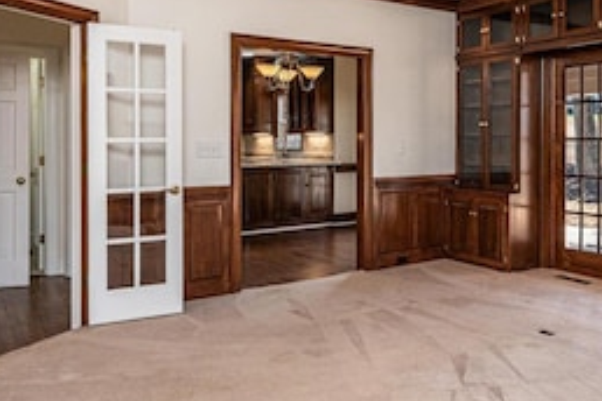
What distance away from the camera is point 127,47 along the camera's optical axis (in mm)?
4847

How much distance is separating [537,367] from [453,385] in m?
0.57

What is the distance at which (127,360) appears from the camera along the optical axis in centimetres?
409

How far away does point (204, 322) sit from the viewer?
15.8 feet

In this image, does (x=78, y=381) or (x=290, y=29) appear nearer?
(x=78, y=381)

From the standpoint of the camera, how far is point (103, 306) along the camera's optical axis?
4844mm

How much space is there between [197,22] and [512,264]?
142 inches

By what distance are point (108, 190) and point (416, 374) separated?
2550 mm

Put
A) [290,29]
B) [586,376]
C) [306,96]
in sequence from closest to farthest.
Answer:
[586,376] < [290,29] < [306,96]

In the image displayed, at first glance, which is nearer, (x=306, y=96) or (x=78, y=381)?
(x=78, y=381)

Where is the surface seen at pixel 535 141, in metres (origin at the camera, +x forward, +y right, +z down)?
(6.05, 2.30, -0.58)

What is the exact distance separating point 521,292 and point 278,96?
559 centimetres

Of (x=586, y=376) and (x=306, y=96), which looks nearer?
(x=586, y=376)

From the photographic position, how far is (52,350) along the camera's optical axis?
4312 millimetres

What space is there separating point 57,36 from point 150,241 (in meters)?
2.26

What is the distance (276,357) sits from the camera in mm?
4003

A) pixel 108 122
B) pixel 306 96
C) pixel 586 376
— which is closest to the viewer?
pixel 586 376

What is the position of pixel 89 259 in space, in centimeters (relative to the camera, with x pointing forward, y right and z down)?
(479, -144, 39)

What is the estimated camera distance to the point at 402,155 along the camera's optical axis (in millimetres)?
6530

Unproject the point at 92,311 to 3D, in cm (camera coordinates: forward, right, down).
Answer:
(482, -141, 75)

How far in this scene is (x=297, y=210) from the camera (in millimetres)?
9480

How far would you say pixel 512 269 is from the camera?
19.8 feet

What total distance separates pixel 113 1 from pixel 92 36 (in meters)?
0.44
